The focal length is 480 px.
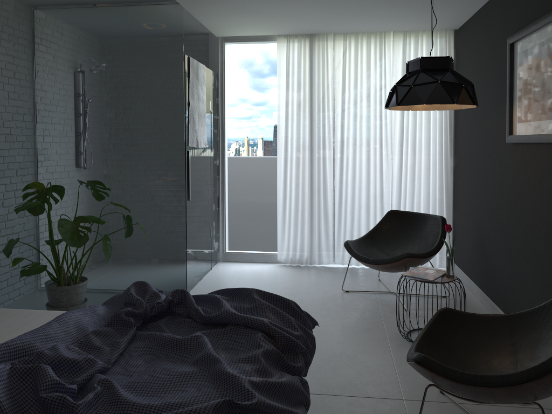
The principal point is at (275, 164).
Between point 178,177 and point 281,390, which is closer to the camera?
point 281,390

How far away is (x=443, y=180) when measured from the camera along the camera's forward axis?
4989 mm

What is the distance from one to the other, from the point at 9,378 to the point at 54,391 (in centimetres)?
15

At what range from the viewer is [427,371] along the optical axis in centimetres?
192

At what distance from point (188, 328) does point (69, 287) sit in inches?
74.1

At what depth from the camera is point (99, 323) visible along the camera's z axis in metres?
2.09

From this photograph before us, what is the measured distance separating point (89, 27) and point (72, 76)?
46 centimetres

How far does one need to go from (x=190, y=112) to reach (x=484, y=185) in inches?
101

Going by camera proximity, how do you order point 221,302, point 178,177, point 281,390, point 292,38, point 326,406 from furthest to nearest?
1. point 292,38
2. point 178,177
3. point 326,406
4. point 221,302
5. point 281,390

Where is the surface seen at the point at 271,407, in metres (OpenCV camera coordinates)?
(-0.01, 0.75, 1.46)

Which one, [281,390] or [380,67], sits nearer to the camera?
[281,390]

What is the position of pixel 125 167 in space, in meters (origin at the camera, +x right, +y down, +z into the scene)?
(-1.33, 0.03, 4.21)

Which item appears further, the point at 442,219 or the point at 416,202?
the point at 416,202

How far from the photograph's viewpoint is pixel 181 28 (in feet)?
13.4

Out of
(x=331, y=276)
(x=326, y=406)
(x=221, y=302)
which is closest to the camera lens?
(x=221, y=302)

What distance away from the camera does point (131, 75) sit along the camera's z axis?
164 inches

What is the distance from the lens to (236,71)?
17.4 feet

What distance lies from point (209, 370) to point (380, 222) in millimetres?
3170

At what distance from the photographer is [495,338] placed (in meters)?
2.36

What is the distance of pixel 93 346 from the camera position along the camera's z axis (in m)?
1.88

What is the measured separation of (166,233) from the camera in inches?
165

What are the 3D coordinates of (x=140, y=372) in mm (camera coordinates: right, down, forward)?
(-485, 746, 1711)

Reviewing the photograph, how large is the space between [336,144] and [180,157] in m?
1.76
